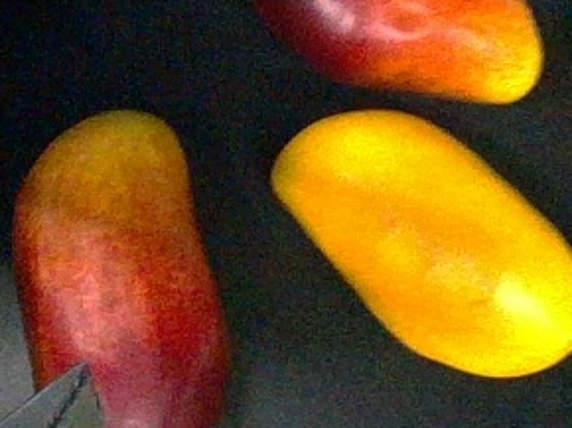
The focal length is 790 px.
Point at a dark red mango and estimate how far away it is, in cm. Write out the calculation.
Pixel: (119, 298)
Edge pixels: (24, 326), (216, 284)
Apparent size = sqrt((216 - 24)^2 + (326 - 284)^2) = 197 px
Actual size ≈ 5.7 cm
Depth = focal length * actual size / apparent size = 790 * 5.7 / 197 = 22.9 cm
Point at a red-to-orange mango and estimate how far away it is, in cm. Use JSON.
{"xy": [397, 0], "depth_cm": 27.4}
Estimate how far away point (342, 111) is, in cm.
30.5
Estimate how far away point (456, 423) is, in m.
0.281
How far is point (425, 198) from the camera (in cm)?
25.7
